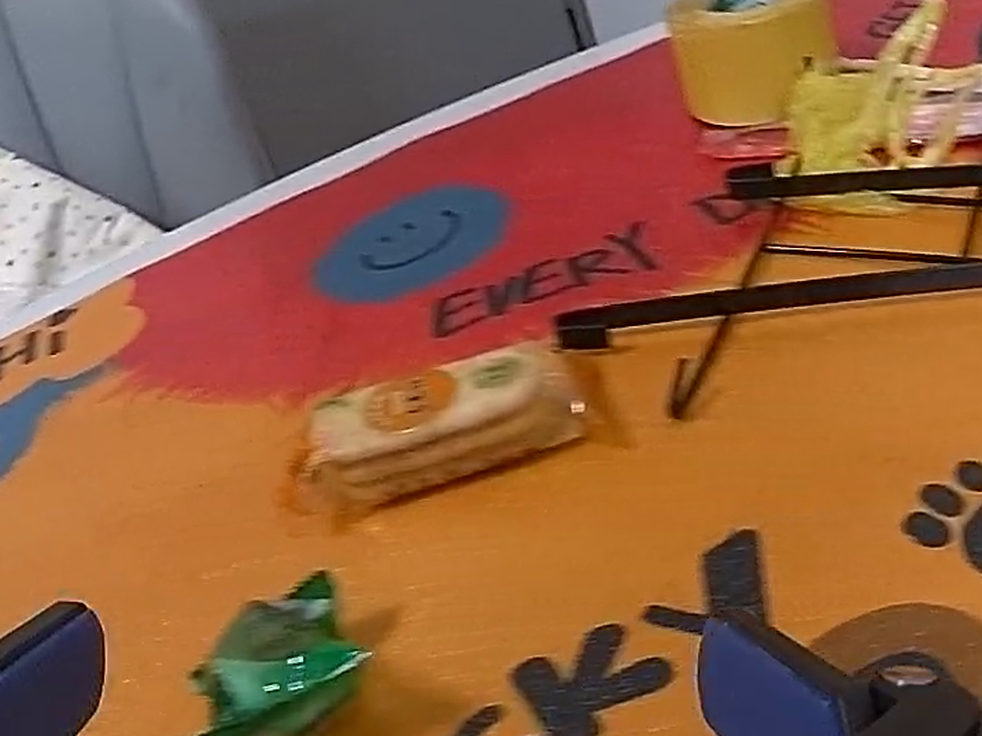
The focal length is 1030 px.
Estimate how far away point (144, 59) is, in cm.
99.1
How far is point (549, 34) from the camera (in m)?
2.032
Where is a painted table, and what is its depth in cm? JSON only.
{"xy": [225, 428], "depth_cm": 40.4}
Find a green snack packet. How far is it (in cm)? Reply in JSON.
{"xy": [277, 669], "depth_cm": 24.9}
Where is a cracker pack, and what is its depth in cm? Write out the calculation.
Position in the image: (440, 420)
Edges: (302, 466), (573, 389)
Size in pixels = sqrt((573 - 302)**2 + (466 - 389)**2) = 282 px
Real size ~ 8.9 cm
Distance from the camera = focal length * real size / size in pixels = 1030 * 8.9 / 282 = 32.5 cm
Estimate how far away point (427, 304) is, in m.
0.423
